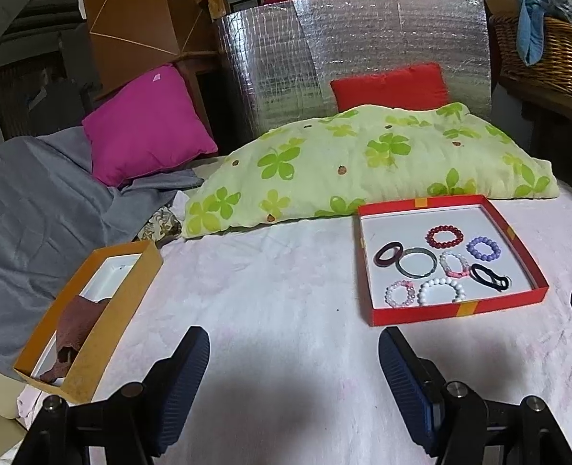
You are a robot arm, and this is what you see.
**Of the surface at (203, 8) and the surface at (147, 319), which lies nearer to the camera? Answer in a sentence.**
Weighing the surface at (203, 8) against the surface at (147, 319) for camera distance, the nearer is the surface at (147, 319).

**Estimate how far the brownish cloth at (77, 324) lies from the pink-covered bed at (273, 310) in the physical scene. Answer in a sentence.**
Taking depth into account, the pink-covered bed at (273, 310) and the brownish cloth at (77, 324) are 0.345 metres apart.

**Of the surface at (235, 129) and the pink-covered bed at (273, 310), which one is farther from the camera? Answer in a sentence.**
Out of the pink-covered bed at (273, 310) and the surface at (235, 129), the one further from the camera is the surface at (235, 129).

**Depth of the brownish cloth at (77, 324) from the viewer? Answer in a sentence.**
The range from the camera to the brownish cloth at (77, 324) is 0.393 metres.

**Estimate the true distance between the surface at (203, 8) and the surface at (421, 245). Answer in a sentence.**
The estimated distance from the surface at (421, 245) to the surface at (203, 8) is 1.223 metres.

